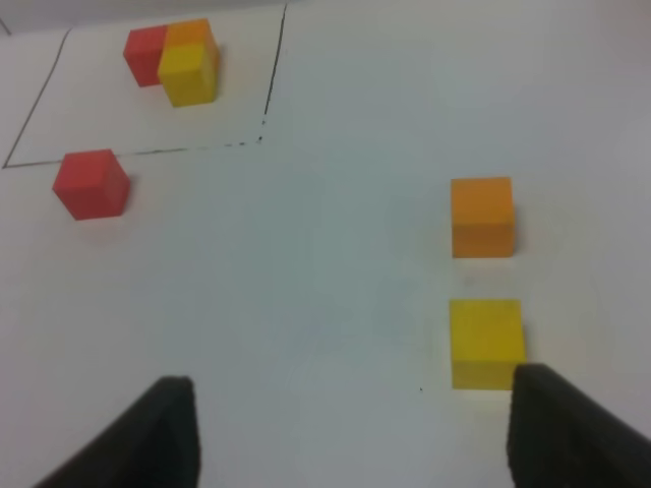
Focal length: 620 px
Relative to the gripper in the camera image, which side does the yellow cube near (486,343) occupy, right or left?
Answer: Right.
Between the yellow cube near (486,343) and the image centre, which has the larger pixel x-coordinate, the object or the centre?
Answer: The object.
